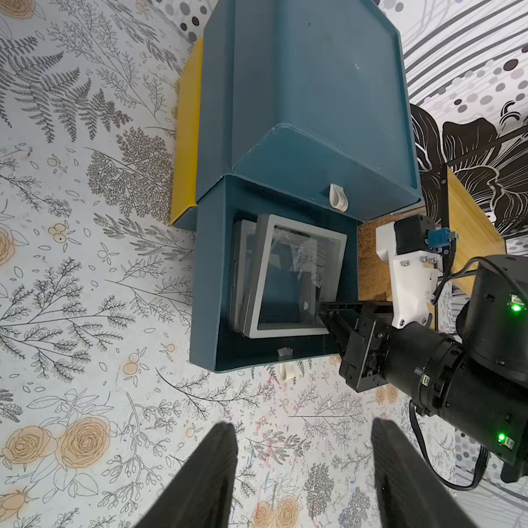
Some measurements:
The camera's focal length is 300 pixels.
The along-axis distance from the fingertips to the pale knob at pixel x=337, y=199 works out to 20.9 cm.
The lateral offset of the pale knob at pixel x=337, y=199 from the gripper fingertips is 3.6 cm right.
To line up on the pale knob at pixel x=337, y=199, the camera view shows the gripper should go up.
